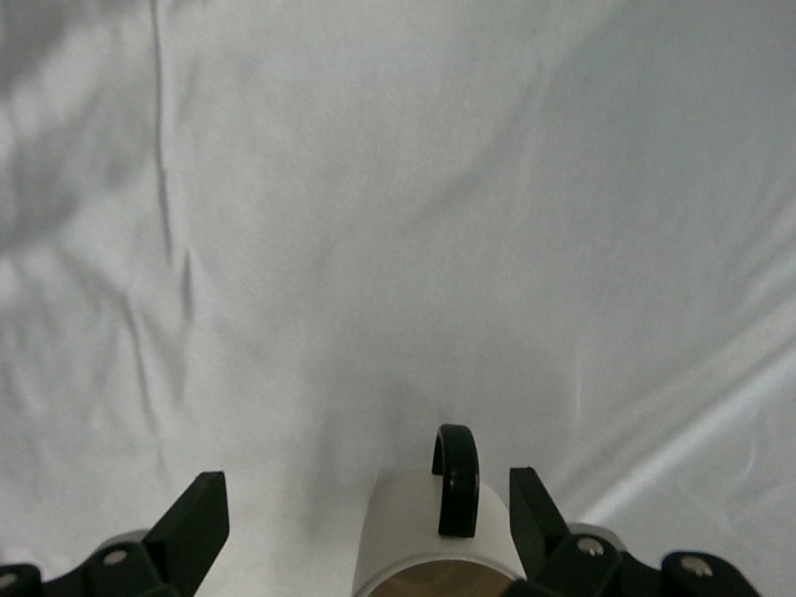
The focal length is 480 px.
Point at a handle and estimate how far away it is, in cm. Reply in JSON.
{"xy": [454, 463], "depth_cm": 18.1}
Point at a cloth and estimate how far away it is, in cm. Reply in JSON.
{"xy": [311, 233], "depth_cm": 25.5}
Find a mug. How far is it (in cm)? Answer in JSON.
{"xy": [435, 540], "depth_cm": 18.8}
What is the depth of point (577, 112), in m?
0.245
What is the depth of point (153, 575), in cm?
9.6
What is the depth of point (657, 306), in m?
0.258
